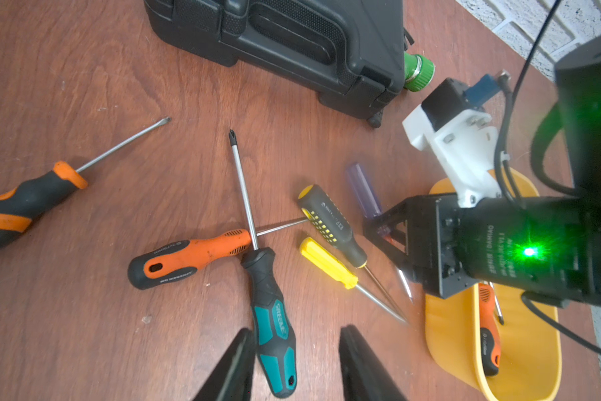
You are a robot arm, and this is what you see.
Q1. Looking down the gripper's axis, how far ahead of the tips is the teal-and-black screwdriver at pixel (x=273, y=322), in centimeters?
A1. 5.4 cm in the pointing direction.

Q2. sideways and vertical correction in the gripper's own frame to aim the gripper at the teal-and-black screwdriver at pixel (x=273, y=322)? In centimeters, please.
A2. Go 2.0 cm left and 6.4 cm down.

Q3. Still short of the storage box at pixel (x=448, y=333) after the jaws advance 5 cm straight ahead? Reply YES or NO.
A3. YES

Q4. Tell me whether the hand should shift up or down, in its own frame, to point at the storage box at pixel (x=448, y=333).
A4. It's down.

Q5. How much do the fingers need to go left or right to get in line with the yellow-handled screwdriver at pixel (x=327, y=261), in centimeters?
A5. About 2.7 cm right.

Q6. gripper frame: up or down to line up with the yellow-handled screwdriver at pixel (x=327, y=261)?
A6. Move down.

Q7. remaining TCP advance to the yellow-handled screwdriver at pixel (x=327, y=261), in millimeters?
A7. Looks like 107 mm.

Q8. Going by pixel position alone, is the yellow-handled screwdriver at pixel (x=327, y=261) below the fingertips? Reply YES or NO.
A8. NO.

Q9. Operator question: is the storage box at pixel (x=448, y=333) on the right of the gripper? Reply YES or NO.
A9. YES

